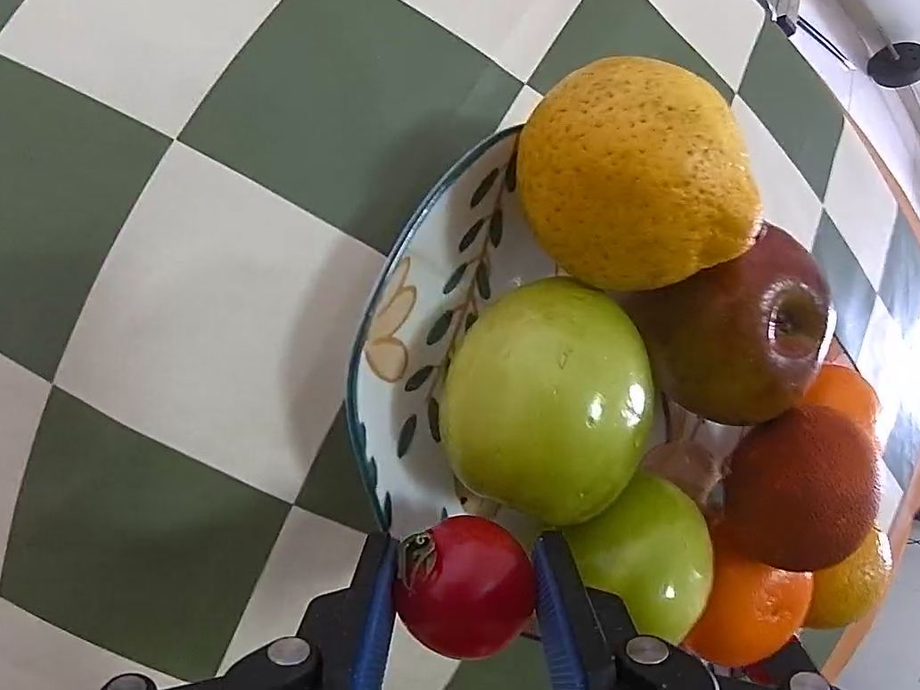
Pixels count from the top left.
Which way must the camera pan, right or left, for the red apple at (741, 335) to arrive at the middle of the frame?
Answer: Right.
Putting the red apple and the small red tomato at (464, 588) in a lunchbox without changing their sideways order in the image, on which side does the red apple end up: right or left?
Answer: Right.
